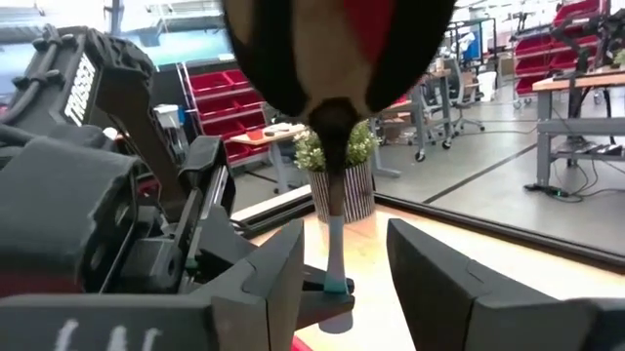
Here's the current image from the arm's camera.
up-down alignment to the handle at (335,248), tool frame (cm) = down by 3
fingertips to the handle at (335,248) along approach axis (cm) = 3
